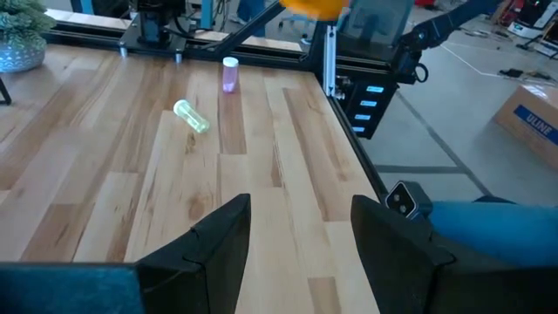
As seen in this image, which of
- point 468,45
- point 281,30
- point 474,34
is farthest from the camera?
point 474,34

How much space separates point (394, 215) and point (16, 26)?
569mm

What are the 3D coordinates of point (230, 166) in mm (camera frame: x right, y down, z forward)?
(-71, 9, 397)

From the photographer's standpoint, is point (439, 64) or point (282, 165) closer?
point (282, 165)

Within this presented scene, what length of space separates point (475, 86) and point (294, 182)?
3.515 meters

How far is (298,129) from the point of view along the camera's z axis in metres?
0.495

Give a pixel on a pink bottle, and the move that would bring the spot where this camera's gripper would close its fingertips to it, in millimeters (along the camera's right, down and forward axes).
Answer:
(230,73), offset (-102, -176, 406)

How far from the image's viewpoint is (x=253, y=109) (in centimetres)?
51.5

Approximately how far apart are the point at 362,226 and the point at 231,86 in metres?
0.485

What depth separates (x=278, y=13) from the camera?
580mm

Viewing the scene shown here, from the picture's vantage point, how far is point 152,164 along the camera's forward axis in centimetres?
37.2

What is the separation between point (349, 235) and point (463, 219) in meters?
0.137

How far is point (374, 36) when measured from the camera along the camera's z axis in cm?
225.8

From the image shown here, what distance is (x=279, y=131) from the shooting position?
0.480 meters

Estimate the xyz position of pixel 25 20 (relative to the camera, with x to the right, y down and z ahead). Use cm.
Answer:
(-37.4, -20.4, 41.1)

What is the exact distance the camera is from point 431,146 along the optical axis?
78.42 inches

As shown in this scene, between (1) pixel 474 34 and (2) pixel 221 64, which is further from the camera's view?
(1) pixel 474 34

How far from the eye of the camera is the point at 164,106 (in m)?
0.471
